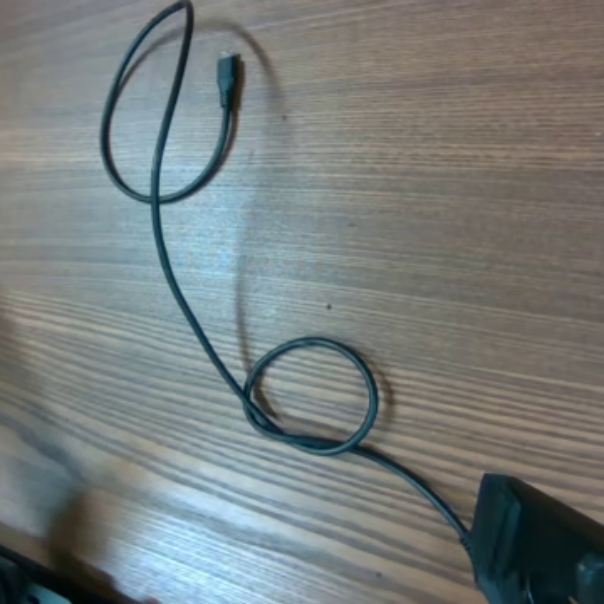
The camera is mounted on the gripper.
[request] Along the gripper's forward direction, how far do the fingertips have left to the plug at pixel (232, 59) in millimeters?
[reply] 372 mm
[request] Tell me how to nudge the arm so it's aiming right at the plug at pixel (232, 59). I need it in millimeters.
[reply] 3 mm right; 67 mm up
